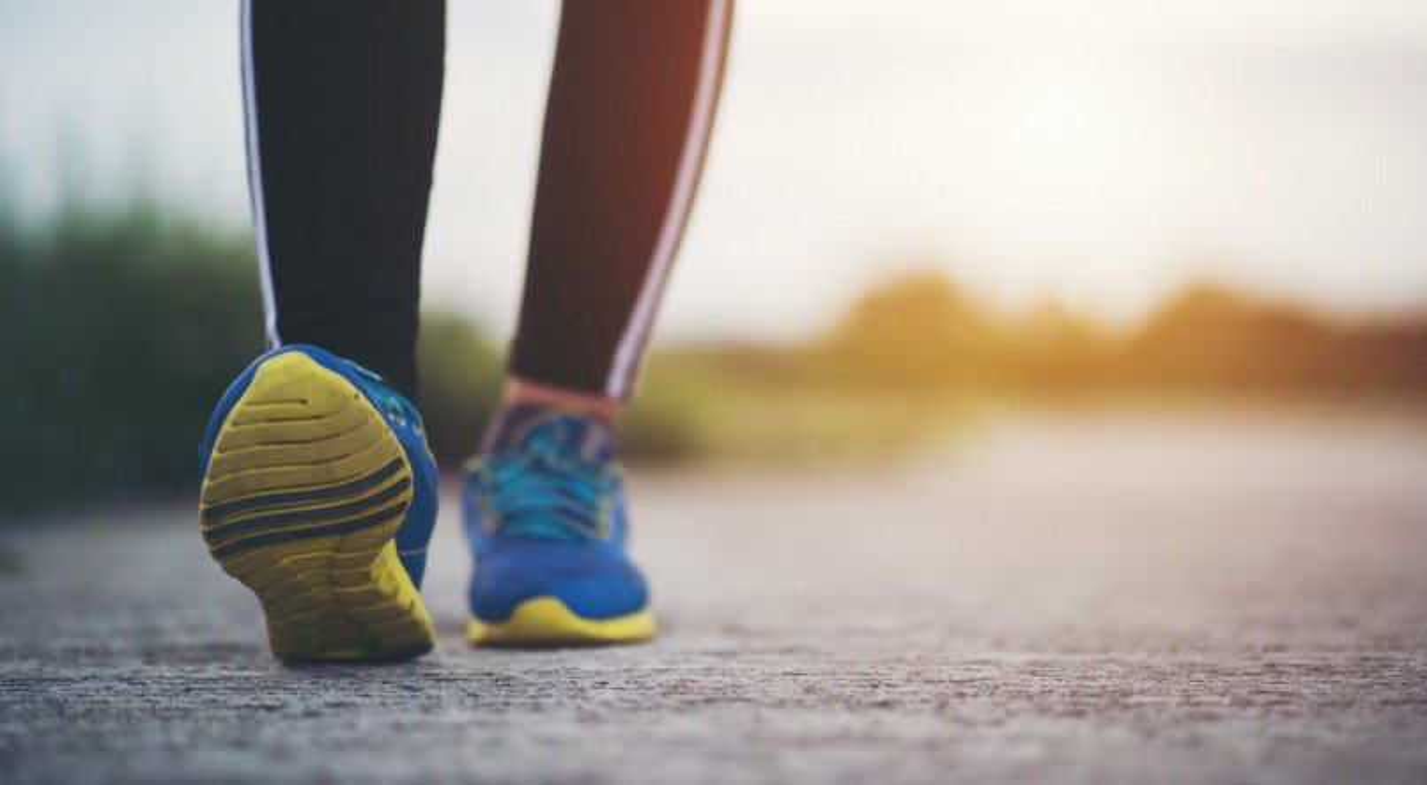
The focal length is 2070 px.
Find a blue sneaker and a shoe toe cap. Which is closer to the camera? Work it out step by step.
Blue sneaker: at (323, 505), depth: about 97.4 cm
Shoe toe cap: at (556, 580), depth: about 114.4 cm
Compare the depths: 97.4 < 114.4
Closer: blue sneaker
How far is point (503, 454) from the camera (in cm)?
124.8
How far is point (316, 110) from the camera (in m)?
1.057
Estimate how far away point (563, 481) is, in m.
1.212
